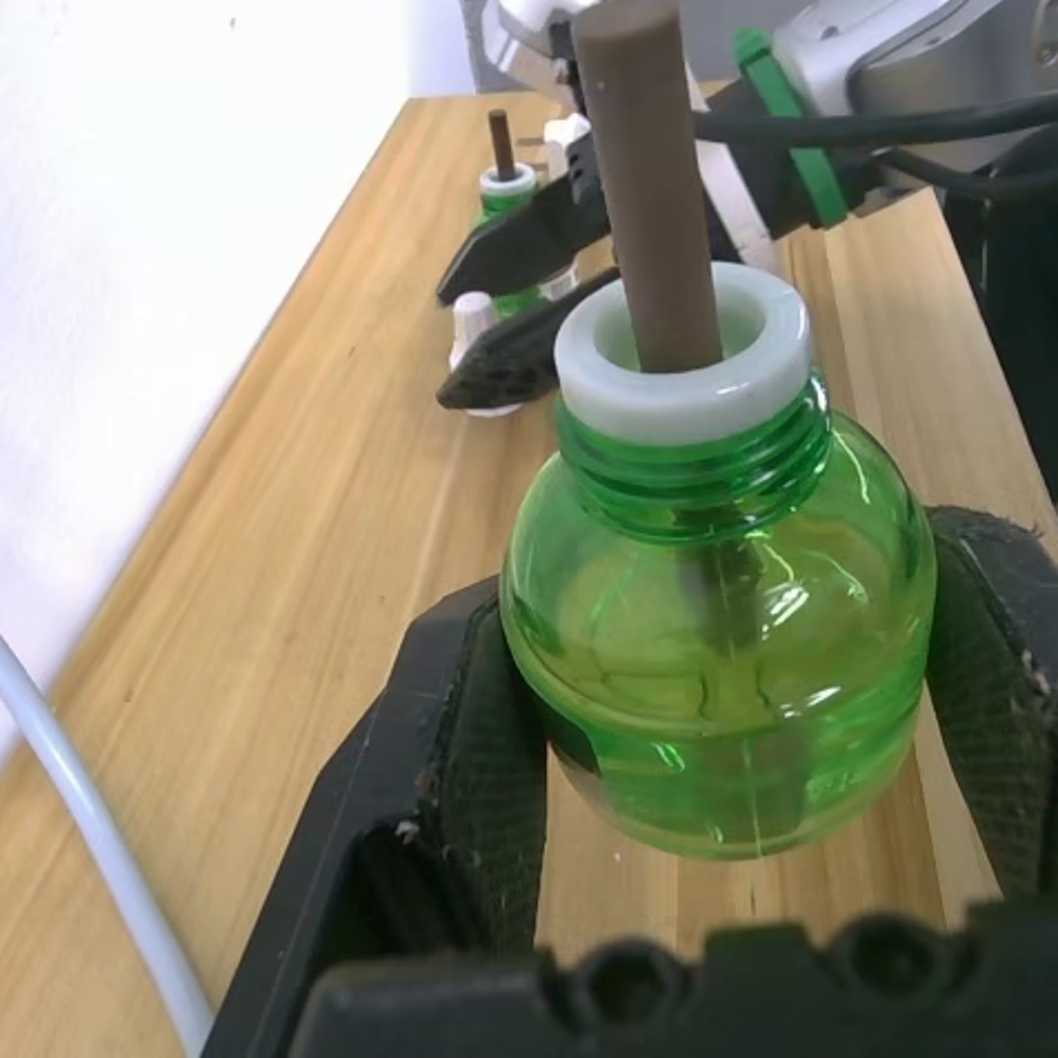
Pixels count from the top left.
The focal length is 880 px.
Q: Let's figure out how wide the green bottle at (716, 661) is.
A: 4.2 cm
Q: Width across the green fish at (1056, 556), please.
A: Not in frame
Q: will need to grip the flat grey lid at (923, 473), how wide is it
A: Can't see any flat grey lid
